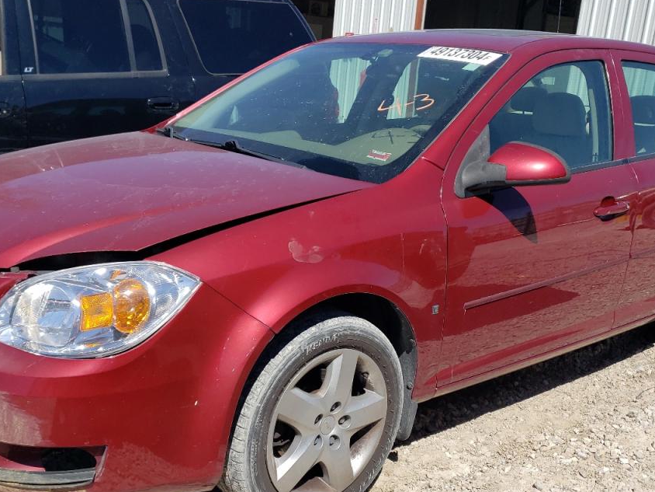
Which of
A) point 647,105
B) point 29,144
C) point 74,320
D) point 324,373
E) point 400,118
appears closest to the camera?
point 74,320

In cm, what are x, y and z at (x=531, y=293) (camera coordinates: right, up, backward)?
(84, -20, -327)

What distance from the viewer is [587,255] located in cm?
346

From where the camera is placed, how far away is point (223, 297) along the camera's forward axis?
91.3 inches

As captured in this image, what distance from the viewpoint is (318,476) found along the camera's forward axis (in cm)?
276

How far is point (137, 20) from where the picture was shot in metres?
5.67

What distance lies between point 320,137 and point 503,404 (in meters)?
1.63

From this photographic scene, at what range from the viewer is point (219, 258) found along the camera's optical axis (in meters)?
2.35

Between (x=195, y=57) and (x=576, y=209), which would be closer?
(x=576, y=209)

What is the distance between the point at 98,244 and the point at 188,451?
669 mm

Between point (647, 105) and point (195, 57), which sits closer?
point (647, 105)

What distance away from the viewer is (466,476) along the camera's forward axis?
319 centimetres

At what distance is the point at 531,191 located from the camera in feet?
10.5

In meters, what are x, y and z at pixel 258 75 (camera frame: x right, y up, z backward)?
(-0.35, 0.85, -4.01)

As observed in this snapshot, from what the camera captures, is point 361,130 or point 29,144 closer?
point 361,130

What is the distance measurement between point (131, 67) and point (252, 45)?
102 centimetres

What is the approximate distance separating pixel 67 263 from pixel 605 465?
2384mm

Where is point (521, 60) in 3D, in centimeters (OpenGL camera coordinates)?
(80, 76, -330)

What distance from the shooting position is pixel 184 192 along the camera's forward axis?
264cm

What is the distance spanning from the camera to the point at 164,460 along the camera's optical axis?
7.58ft

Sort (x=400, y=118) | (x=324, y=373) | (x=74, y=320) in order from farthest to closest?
(x=400, y=118), (x=324, y=373), (x=74, y=320)

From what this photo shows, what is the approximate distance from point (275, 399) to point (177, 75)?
380 centimetres

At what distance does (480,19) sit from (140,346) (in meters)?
23.5
